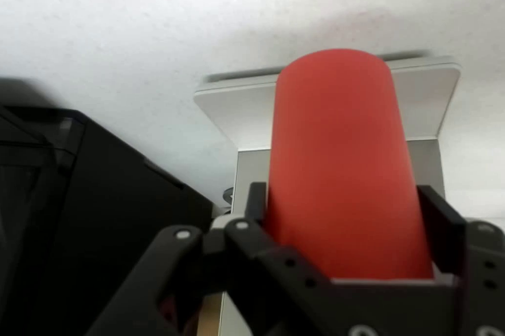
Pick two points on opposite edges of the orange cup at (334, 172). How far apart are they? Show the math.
Real size ≈ 6.3 cm
Endpoints: (269, 186), (409, 158)
Size in the image = √((409 − 269)² + (186 − 158)²) = 143 px
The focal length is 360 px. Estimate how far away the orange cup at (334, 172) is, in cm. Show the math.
Distance from the camera = focal length × real size ÷ size in the image = 360 × 6.3 ÷ 143 = 15.9 cm
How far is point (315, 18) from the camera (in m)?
0.22
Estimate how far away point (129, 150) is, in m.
0.42
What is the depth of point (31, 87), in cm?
31.7
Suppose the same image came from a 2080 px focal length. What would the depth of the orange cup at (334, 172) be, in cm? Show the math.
Distance from the camera = focal length × real size ÷ size in the image = 2080 × 6.3 ÷ 143 = 91.6 cm
